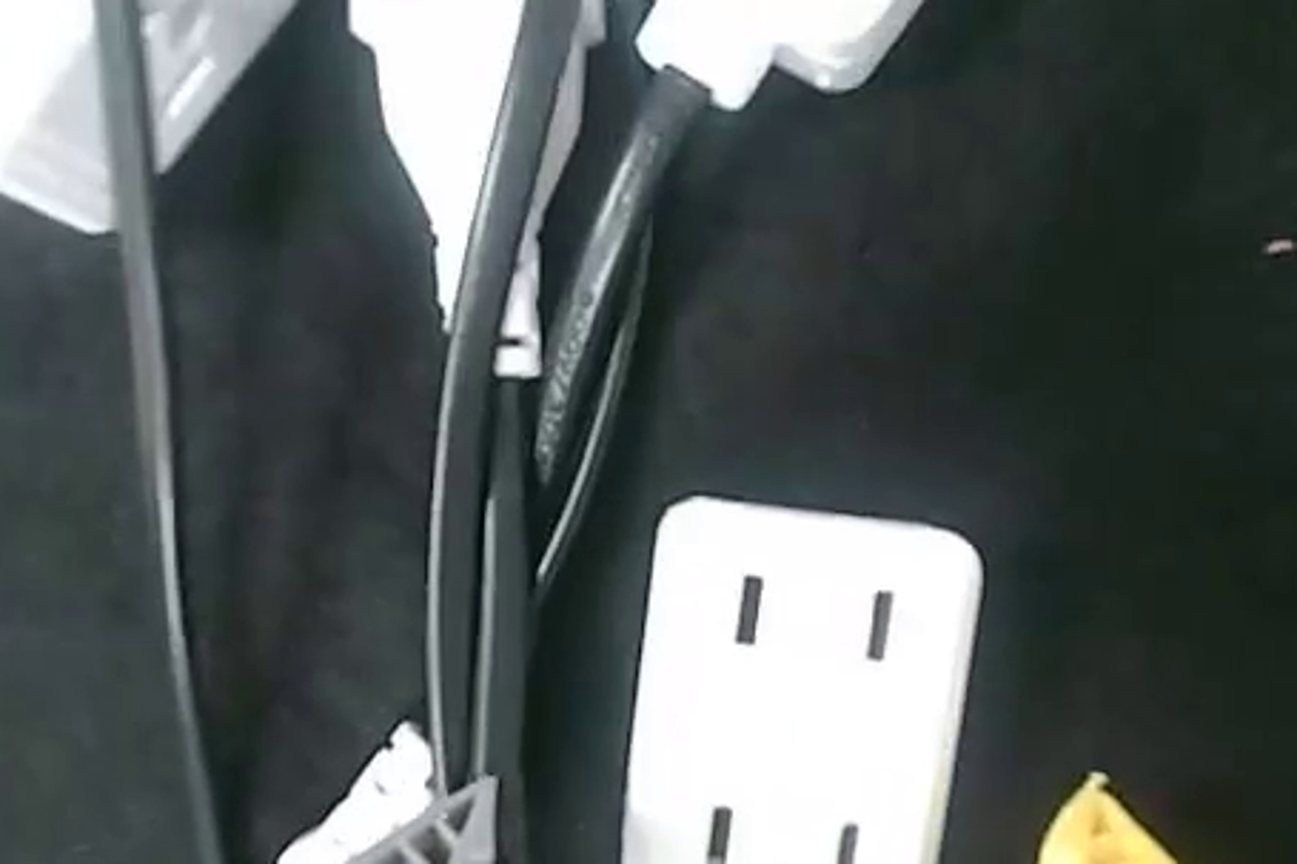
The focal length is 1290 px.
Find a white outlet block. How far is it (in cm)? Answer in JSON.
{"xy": [802, 782], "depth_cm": 12.0}
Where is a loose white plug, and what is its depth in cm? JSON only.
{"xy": [440, 98], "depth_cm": 12.7}
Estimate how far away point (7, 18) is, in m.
0.116
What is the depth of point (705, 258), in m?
0.136
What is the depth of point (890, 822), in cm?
11.9
